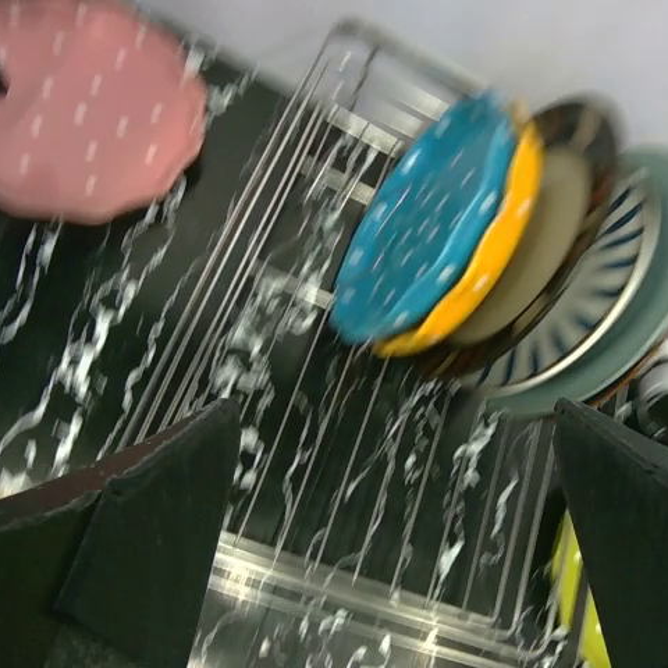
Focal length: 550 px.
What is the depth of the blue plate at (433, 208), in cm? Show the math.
True size: about 19.1 cm
Edge pixels: (360, 341), (494, 98)
Size in pixels = sqrt((494 - 360)^2 + (341 - 98)^2) = 277 px
Depth = focal length * true size / size in pixels = 550 * 19.1 / 277 = 37.9 cm
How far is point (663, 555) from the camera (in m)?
0.088
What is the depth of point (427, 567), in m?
0.439
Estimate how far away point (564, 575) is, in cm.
46.8
